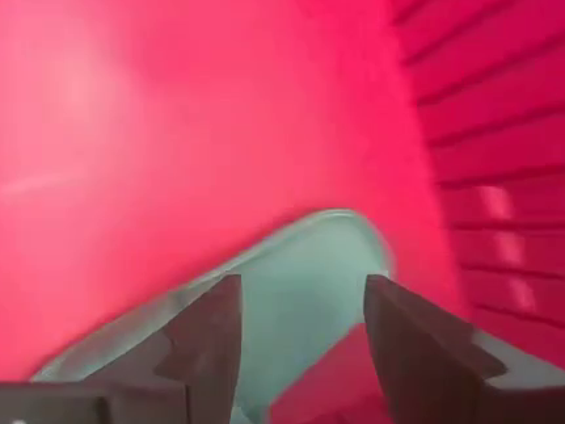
[request] How far is the slide located at (291,292) away from point (173,190)?
[reply] 4.1 inches.
[request] Tell me how far into the scene the slide located at (291,292) sits, measured from the camera.
[reply] 11.1 inches.
[request] Point (173,190) is how far from the camera?
[reply] 11.1 inches.
[request] distance from camera to point (163,289)?
[reply] 10.9 inches.
[request] Point (34,355) is how far from the camera?
[reply] 10.0 inches.
[request] Looking at this photo, what's the depth of point (369,202)?
[reply] 12.7 inches.
